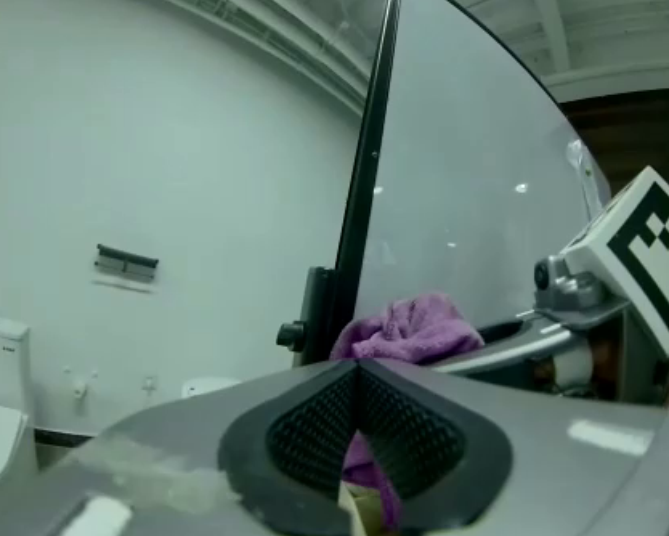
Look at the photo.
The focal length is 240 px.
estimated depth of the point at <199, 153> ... 1.19 m.
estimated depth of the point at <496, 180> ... 0.30 m.
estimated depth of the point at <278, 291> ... 1.53 m.
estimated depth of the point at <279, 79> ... 1.44 m.
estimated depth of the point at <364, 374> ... 0.10 m.
